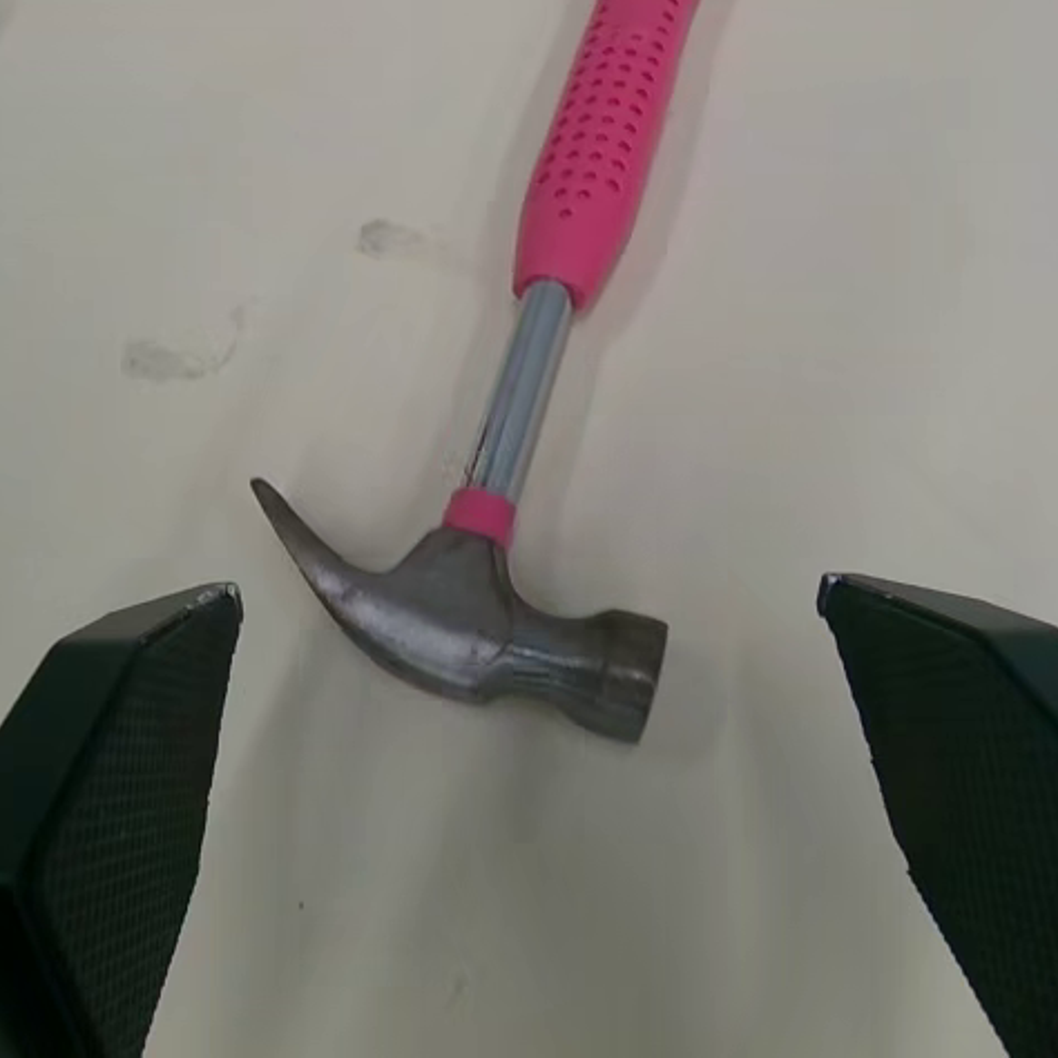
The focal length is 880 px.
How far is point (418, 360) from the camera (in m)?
0.179
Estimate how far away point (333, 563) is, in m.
0.140
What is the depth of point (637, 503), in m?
0.160
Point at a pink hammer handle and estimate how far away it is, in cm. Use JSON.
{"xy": [588, 181], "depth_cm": 16.6}
